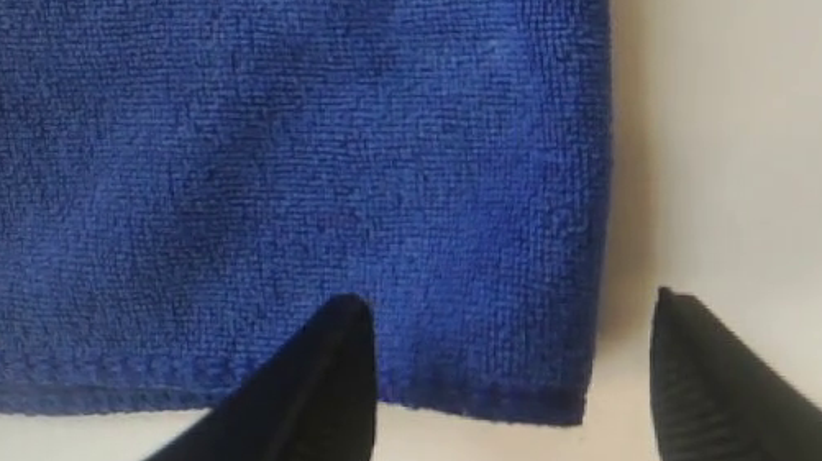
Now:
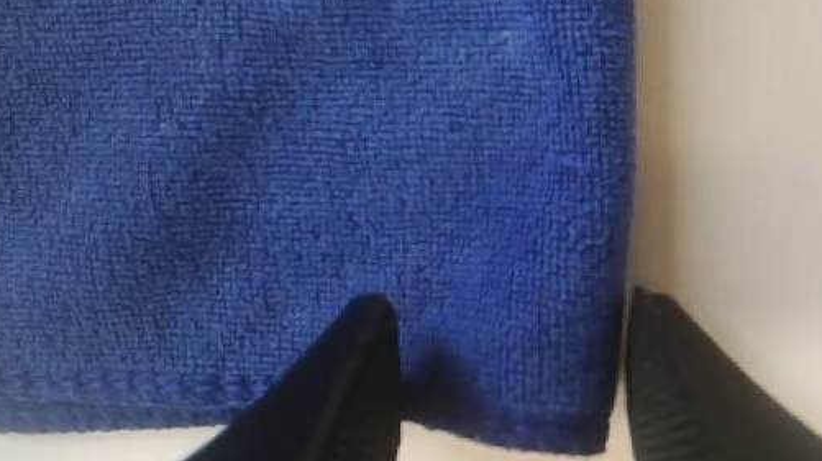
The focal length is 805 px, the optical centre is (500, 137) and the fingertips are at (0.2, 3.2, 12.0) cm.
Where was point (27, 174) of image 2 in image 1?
[55, 175]
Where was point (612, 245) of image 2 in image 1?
[591, 233]
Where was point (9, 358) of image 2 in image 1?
[37, 344]
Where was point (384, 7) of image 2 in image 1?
[382, 19]
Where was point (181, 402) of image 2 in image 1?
[193, 384]
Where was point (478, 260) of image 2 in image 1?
[464, 249]
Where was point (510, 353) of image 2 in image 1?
[498, 332]
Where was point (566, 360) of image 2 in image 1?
[550, 337]
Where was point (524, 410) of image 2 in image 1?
[510, 385]
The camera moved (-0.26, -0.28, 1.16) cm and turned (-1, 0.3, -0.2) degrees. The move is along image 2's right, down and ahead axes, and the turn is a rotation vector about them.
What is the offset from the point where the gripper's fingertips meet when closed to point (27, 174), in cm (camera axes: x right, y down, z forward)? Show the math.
Match in image 1: (55, 175)
Lens distortion: small
Corrected for the turn = (55, 175) rotated by (1, -0.3, 0.2) degrees = (50, 159)
Shift in x = 50 - 27 = 23 px
Pixels from centre = 50 - 500 = -450 px
Depth = (focal length * move right - pixels from centre * move ahead) / shift = (805 * (-0.26) - (-450) * 1.16) / 23 = (-209.3 - (-522)) / 23 = 312.7 / 23 = 13.6 cm
Right of the camera = (x - centre x) * depth / focal length = (27 - 500) * 13.6 / 805 = -8.0 cm
Down from the camera = (y - centre y) * depth / focal length = (174 - 137) * 13.6 / 805 = 0.6 cm
Offset = (right, down, depth) - fingertips = (-8.0, 0.6, 13.6) - (0.2, 3.2, 12.0) = (-8.2, -2.6, 1.6) cm
Between the fingers? no
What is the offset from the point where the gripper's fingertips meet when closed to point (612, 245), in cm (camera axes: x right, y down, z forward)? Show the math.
Match in image 1: (591, 233)
Lens distortion: small
Corrected for the turn = (591, 233) rotated by (1, -0.3, 0.2) degrees = (586, 219)
Shift in x = 586 - 612 = -26 px
Pixels from centre = 586 - 500 = 86 px
Depth = (focal length * move right - pixels from centre * move ahead) / shift = (805 * (-0.26) - 86 * 1.16) / (-26) = (-209.3 - 99.76) / (-26) = -309.06 / (-26) = 11.9 cm
Right of the camera = (x - centre x) * depth / focal length = (612 - 500) * 11.9 / 805 = 1.7 cm
Down from the camera = (y - centre y) * depth / focal length = (245 - 137) * 11.9 / 805 = 1.6 cm
Offset = (right, down, depth) - fingertips = (1.7, 1.6, 11.9) - (0.2, 3.2, 12.0) = (1.5, -1.6, -0.1) cm
Between the fingers? maybe
